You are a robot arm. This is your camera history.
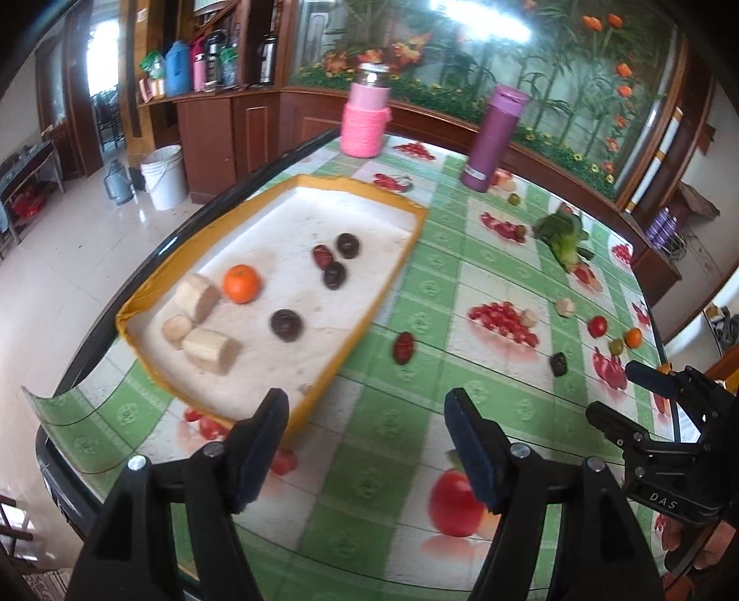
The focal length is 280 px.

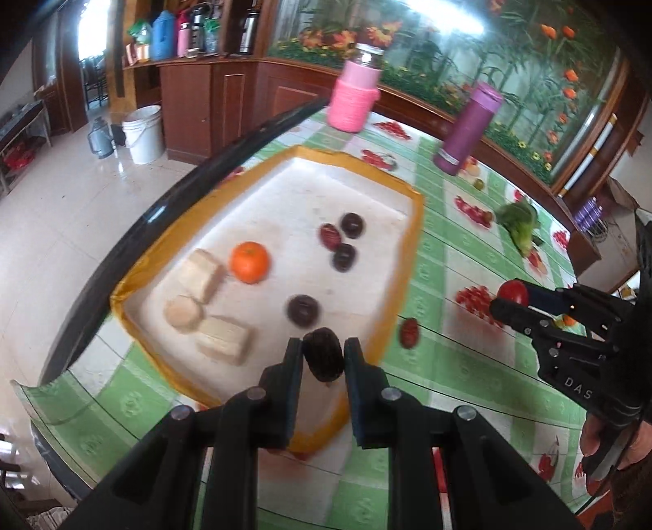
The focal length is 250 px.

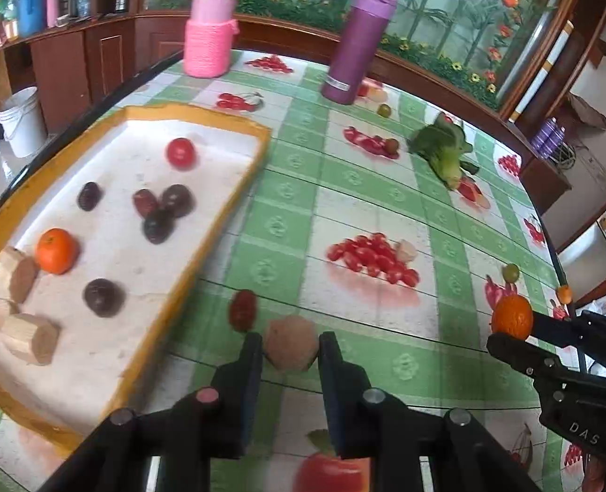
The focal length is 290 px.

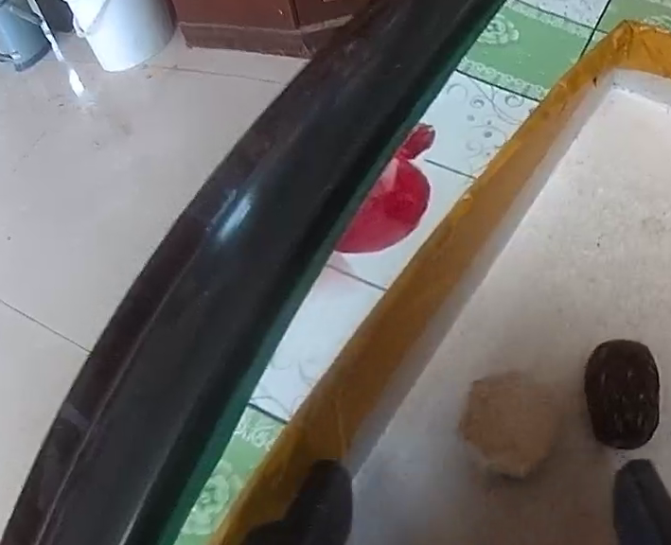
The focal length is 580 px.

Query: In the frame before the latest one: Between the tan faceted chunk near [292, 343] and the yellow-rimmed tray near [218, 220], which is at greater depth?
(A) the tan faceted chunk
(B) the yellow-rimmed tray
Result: B
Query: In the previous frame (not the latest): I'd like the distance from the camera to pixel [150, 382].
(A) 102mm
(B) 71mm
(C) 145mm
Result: C
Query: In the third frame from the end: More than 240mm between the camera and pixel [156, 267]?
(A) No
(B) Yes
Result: A
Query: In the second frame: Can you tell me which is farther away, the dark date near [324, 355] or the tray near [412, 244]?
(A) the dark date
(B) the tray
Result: B
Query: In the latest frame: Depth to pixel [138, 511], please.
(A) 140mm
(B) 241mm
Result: A
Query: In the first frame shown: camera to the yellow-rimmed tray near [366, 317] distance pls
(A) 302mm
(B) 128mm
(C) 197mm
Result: C
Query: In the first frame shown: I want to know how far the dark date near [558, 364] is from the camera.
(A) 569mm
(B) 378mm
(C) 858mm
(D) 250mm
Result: D
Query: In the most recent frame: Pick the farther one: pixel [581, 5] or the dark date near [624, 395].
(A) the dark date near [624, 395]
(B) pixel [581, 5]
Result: B
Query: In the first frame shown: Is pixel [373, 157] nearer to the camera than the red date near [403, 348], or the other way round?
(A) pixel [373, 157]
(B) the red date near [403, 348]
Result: B
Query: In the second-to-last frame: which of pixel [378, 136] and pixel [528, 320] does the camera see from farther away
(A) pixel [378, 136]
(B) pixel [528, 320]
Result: A
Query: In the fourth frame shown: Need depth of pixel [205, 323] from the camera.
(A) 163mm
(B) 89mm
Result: A
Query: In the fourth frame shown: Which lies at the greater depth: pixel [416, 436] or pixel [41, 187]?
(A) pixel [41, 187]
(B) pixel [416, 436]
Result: A
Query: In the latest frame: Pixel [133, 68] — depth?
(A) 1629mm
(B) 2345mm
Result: A
